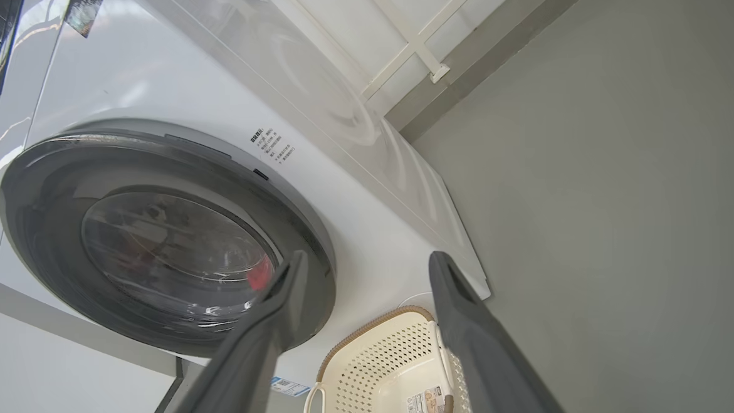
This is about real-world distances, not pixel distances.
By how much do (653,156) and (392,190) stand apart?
0.437m

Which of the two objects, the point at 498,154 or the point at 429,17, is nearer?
the point at 498,154

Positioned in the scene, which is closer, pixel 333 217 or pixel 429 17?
pixel 333 217

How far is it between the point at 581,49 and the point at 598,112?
0.833 ft

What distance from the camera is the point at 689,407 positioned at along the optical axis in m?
0.319

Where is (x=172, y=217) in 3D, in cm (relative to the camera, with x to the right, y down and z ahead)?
(-31.6, 1.7, 48.0)

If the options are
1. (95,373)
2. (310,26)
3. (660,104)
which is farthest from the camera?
(95,373)

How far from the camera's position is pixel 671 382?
0.342 metres

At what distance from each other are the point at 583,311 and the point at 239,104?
549mm

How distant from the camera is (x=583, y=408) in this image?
390 mm

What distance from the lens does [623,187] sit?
1.685ft

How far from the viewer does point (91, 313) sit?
500 millimetres

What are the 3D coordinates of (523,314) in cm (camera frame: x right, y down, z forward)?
(26.1, 18.3, 51.7)

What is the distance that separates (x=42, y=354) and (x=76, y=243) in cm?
150.6

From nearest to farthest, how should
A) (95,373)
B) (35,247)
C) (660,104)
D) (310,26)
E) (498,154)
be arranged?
(35,247)
(660,104)
(498,154)
(310,26)
(95,373)

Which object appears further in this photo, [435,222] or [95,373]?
[95,373]

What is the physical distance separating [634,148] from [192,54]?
688 mm

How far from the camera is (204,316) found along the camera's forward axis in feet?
1.887

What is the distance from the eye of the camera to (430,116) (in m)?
1.089

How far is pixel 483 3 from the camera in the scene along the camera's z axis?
1098 mm

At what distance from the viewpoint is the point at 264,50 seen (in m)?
0.435

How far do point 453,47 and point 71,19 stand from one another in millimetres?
1171

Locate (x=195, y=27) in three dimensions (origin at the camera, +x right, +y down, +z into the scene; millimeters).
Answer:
(-186, -194, 321)
